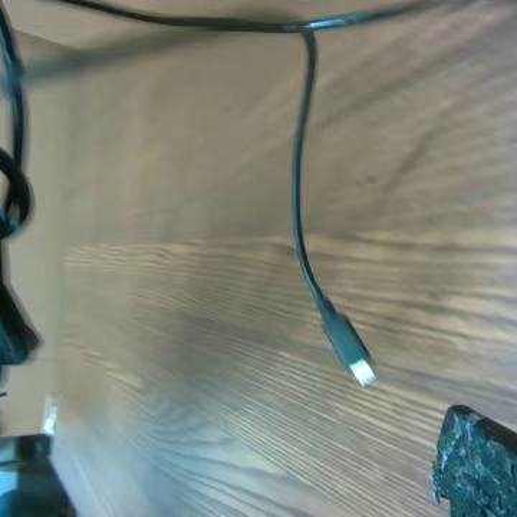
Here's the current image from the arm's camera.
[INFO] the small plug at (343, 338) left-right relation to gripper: right
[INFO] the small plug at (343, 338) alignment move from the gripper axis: right 0.077 m; down 0.089 m
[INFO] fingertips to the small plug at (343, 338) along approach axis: 0.162 m
